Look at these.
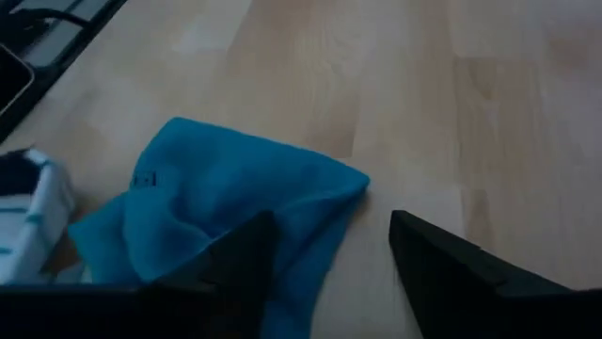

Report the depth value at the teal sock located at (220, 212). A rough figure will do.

4 in.

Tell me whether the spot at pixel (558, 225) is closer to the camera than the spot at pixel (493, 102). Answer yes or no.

Yes.

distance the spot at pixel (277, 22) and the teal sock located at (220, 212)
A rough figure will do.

6 in.

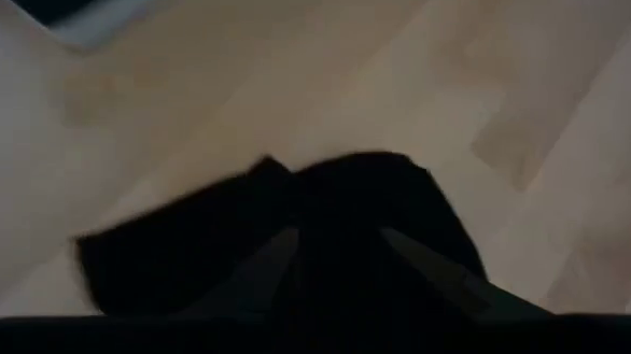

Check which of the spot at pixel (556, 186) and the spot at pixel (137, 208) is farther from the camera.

The spot at pixel (556, 186).

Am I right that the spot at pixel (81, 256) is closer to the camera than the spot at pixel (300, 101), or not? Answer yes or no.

Yes.

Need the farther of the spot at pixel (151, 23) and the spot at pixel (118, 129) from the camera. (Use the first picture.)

The spot at pixel (151, 23).

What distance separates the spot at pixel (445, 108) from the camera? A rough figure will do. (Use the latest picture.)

9 in.

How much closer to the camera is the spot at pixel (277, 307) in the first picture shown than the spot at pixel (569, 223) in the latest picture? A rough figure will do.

5 in.

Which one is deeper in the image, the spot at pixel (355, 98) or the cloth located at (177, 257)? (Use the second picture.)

The spot at pixel (355, 98).

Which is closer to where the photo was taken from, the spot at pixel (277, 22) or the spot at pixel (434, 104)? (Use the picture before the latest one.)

The spot at pixel (434, 104).

